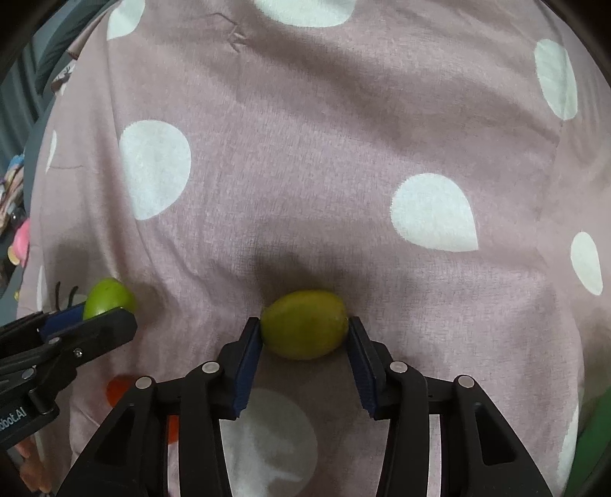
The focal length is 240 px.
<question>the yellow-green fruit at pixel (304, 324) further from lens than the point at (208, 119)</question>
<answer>No</answer>
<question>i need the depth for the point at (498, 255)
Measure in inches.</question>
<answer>Roughly 4.2 inches</answer>
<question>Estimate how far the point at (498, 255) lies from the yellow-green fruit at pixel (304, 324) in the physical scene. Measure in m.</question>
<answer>Roughly 0.120 meters</answer>
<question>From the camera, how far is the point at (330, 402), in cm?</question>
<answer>Roughly 10.4 centimeters</answer>
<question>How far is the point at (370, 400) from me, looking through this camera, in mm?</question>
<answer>Roughly 68 millimeters</answer>
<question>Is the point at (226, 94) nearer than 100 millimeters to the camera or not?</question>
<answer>No</answer>
